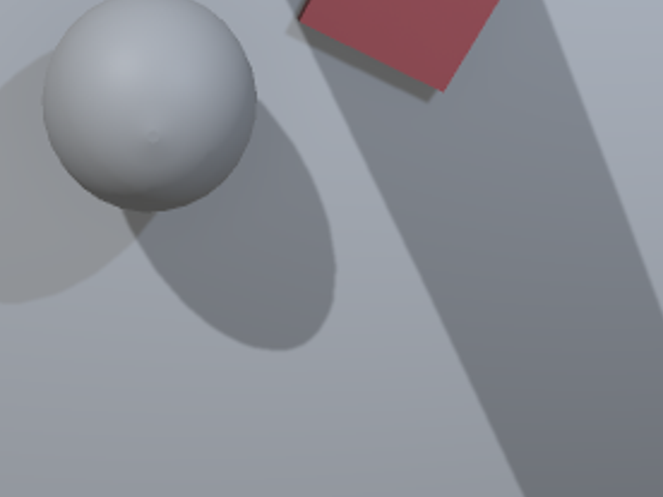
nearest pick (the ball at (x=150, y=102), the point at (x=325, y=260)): the ball at (x=150, y=102)
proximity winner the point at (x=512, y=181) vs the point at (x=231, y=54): the point at (x=231, y=54)
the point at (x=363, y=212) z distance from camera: 35 cm
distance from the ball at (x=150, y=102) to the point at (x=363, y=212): 12 cm
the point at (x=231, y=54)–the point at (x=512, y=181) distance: 14 cm
